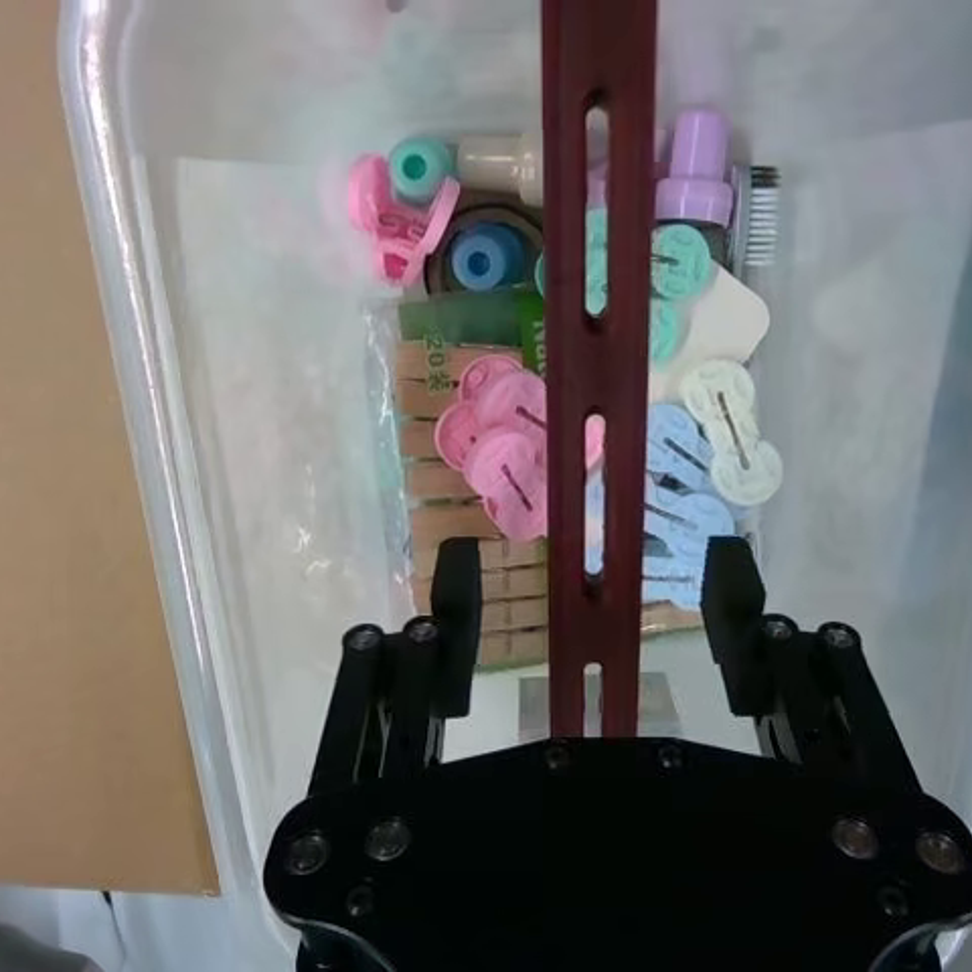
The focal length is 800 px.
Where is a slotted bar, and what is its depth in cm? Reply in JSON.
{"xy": [598, 41], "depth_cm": 13.4}
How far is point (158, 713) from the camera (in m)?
0.416
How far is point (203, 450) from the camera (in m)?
0.180
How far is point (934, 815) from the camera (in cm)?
11.2
